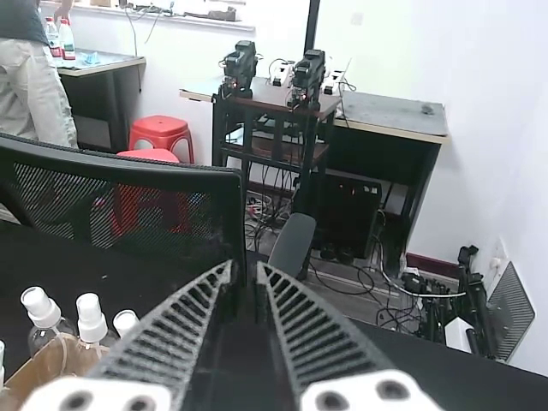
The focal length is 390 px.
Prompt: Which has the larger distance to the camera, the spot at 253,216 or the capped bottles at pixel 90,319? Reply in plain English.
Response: The spot at 253,216 is farther.

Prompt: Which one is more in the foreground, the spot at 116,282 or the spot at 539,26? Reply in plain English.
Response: The spot at 116,282, I think.

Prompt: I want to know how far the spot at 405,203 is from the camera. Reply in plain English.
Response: Roughly 166 cm.

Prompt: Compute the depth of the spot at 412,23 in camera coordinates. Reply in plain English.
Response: The depth is 138 cm.

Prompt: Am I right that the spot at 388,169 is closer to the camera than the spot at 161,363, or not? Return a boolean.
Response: false

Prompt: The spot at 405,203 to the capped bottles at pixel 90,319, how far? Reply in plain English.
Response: It's about 154 cm.

